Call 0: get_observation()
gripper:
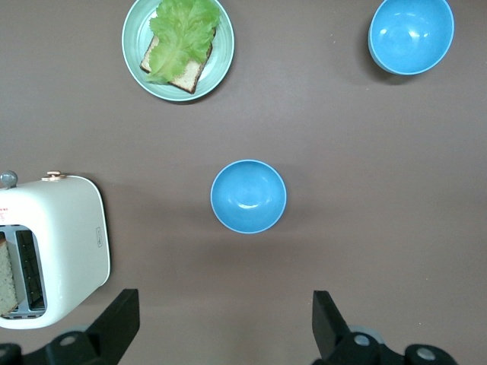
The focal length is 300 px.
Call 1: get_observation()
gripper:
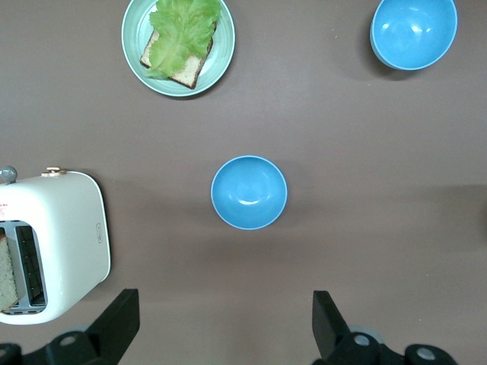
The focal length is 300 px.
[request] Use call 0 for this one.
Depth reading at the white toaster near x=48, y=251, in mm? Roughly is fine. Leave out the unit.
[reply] 428
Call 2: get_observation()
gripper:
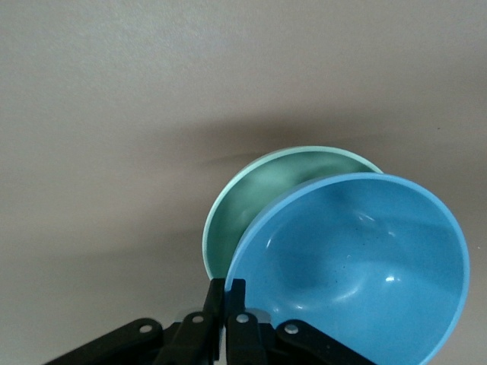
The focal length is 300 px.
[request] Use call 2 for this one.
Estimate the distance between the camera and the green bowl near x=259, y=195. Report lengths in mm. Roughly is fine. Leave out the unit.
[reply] 197
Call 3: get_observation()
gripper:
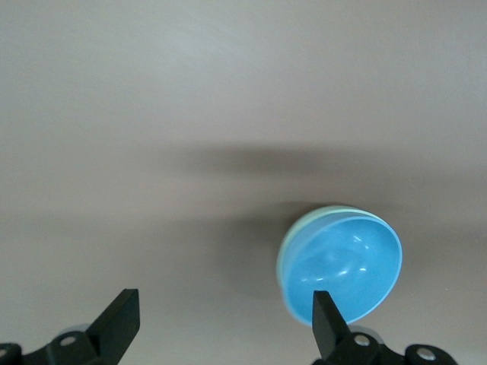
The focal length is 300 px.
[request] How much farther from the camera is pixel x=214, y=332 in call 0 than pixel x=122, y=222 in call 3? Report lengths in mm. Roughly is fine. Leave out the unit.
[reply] 273
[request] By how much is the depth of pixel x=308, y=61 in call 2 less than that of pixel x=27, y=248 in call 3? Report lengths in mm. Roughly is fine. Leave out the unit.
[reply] 147
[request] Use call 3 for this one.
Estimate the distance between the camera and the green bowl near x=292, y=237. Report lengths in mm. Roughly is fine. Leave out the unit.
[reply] 307
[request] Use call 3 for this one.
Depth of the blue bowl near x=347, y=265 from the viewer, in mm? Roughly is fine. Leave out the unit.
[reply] 351
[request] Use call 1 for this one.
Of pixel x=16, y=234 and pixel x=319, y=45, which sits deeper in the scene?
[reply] pixel x=319, y=45
